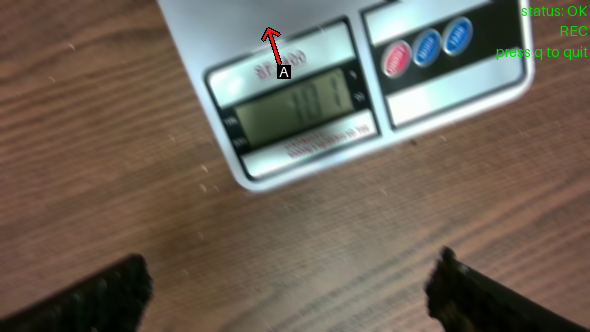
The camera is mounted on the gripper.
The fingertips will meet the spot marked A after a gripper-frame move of 1 cm to the left, 7 cm up and 7 cm forward.
